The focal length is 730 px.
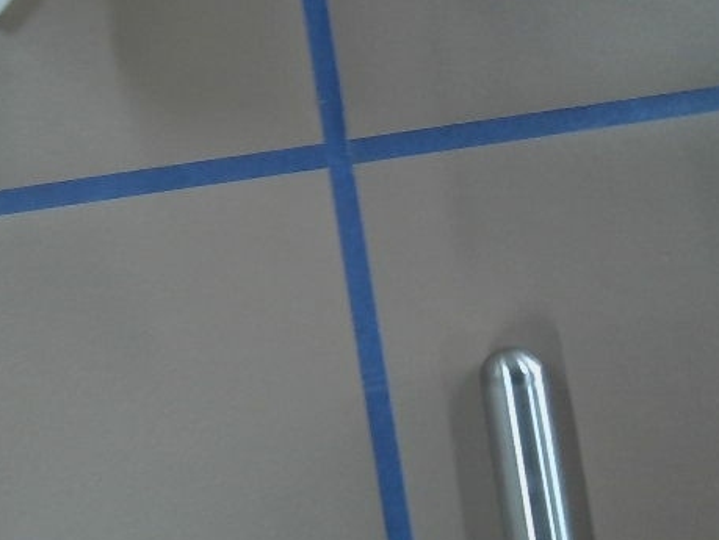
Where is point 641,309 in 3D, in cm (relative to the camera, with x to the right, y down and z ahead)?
(10.9, 1.5, 28.6)

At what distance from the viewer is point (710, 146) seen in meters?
0.288

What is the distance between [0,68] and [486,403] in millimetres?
230

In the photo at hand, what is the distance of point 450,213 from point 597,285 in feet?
0.208

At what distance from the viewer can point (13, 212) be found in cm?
28.0

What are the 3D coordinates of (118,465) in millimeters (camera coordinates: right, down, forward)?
(-93, 75, 281)

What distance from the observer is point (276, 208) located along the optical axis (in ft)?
0.929

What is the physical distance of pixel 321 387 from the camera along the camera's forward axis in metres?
0.283

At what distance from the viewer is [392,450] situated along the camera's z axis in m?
0.284

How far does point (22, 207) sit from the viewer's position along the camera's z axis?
0.281 meters

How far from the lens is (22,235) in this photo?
281 millimetres

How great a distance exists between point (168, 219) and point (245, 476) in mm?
104

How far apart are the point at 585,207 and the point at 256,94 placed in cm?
13.6

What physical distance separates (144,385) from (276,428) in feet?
0.175

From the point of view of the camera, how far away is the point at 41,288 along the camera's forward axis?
281 millimetres

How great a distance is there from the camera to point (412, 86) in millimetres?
285

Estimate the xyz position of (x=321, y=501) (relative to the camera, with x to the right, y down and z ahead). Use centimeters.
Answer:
(-1.5, 8.9, 28.3)

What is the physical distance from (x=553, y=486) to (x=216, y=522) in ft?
0.424
